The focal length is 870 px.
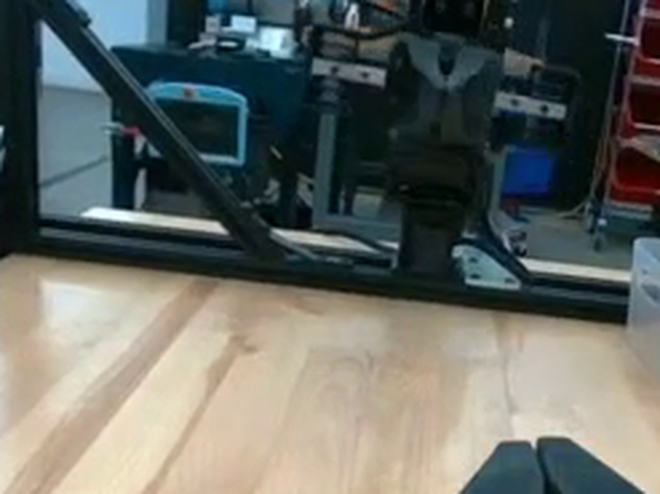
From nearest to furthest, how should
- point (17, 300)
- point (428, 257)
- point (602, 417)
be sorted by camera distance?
point (602, 417)
point (17, 300)
point (428, 257)

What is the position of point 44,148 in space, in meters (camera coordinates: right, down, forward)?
(-0.239, -0.082, 0.785)

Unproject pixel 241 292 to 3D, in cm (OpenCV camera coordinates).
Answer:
(-7.0, 3.9, 72.9)

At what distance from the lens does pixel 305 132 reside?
9.535 ft

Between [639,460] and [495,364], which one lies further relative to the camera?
[495,364]

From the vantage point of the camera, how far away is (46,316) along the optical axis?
0.64 meters

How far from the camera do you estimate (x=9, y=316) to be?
641 millimetres

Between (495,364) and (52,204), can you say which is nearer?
(495,364)

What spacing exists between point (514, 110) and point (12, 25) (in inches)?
15.84

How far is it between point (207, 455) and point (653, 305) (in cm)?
36.5

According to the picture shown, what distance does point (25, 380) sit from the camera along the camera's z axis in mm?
541

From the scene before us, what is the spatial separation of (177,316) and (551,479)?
59.1 cm

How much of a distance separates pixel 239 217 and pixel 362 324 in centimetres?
14.8

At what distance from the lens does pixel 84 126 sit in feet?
12.83

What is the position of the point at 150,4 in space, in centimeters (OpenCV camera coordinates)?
(-90.9, -125.8, 482.3)

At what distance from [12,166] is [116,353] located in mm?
246

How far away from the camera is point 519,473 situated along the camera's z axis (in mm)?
88

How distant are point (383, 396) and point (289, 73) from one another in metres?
2.22

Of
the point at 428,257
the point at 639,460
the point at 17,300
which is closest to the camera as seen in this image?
the point at 639,460

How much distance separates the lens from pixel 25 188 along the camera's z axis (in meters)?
0.77

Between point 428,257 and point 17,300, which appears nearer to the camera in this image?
point 17,300

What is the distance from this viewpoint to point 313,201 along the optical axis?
3.00 m

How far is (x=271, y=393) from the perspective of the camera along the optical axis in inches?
21.44
